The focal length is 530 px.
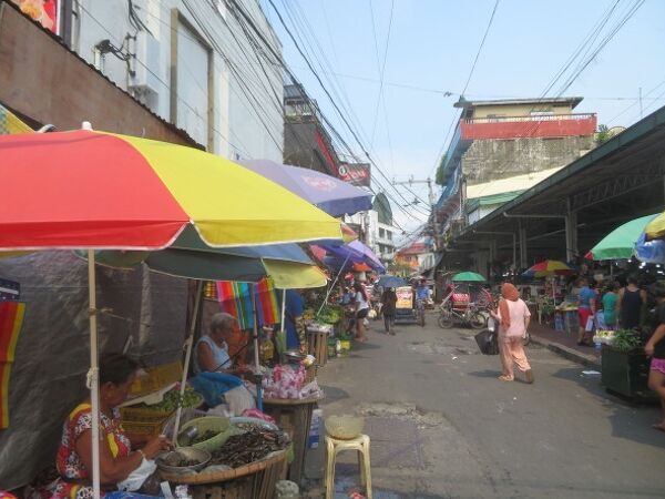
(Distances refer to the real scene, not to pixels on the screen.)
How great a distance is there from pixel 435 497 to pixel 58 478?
9.76 feet

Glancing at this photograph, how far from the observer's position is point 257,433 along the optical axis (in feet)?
11.6

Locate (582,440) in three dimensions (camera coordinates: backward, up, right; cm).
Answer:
(-598, -215, 281)

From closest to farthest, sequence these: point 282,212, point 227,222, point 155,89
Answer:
point 227,222 → point 282,212 → point 155,89

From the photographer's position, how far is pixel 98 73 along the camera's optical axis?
16.4 ft

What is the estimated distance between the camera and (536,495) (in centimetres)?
450

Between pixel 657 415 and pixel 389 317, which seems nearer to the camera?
pixel 657 415

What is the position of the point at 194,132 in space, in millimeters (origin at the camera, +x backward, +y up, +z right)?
(-9444, 2101, -2481)

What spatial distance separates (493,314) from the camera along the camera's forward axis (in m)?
10.8

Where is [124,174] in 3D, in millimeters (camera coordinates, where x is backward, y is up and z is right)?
(-2028, 289, -804)

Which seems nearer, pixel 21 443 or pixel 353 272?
pixel 21 443

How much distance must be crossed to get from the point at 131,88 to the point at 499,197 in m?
24.3

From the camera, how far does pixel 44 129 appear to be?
2.92 meters

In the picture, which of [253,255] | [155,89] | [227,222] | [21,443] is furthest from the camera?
[155,89]

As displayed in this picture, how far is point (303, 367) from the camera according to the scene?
20.0 feet

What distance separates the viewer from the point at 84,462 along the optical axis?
2.77 metres

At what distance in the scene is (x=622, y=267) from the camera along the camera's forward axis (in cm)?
1549

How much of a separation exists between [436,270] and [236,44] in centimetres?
3366

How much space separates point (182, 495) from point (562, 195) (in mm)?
16258

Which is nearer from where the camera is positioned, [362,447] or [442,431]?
[362,447]

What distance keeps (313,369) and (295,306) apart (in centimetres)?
197

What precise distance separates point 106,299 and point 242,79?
8834 millimetres

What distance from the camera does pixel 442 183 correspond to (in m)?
49.3
